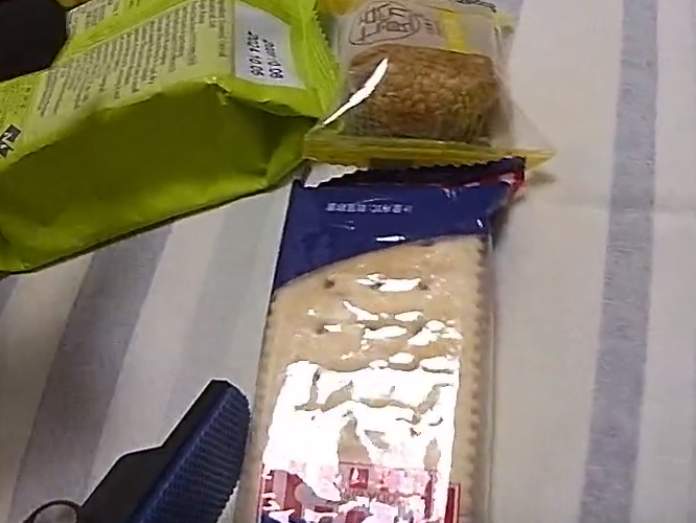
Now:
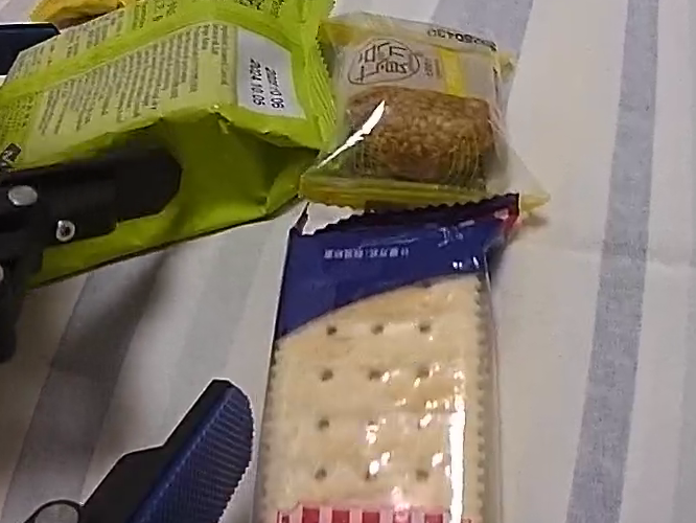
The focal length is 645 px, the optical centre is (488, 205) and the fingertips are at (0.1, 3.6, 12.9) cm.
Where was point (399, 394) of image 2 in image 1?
[394, 351]
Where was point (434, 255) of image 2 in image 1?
[436, 215]
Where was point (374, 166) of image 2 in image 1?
[376, 126]
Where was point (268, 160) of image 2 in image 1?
[268, 130]
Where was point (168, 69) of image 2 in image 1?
[166, 44]
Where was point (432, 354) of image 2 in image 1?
[429, 312]
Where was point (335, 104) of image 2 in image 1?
[336, 70]
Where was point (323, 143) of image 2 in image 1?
[322, 111]
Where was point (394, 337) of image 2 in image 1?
[392, 293]
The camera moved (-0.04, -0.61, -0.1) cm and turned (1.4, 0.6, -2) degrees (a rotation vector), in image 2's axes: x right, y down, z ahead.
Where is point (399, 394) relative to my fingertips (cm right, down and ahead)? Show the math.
Match in image 1: (394, 351)
Lens distortion: too large to triangulate
Depth ≈ 11.8 cm
Right of the camera ≈ -1.7 cm
Down from the camera ≈ 3.6 cm
From the fingertips = (right, down, depth) - fingertips = (-1.7, 3.6, 11.8) - (0.1, 3.6, 12.9) = (-1.8, 0.0, -1.1) cm
Between the fingers? yes
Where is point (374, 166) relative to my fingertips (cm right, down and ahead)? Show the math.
Match in image 1: (376, 126)
Lens distortion: small
With the camera's turn undone = (376, 126) rotated by (-1.4, -0.6, 2) degrees = (372, 138)
Shift in y = 138 - 166 = -28 px
Pixels from centre = 138 - 205 = -67 px
Depth = (focal length · move down - pixels from centre · move ahead) / shift = (645 · (-0.61) - (-67) · (-0.1)) / (-28) = (-393.45 - 6.7) / (-28) = -400.15 / (-28) = 14.3 cm
Right of the camera = (x - centre x) · depth / focal length = (374 - 488) · 14.3 / 645 = -2.5 cm
Down from the camera = (y - centre y) · depth / focal length = (166 - 205) · 14.3 / 645 = -0.9 cm
From the fingertips = (right, down, depth) - fingertips = (-2.5, -0.9, 14.3) - (0.1, 3.6, 12.9) = (-2.6, -4.5, 1.4) cm
Between the fingers? no
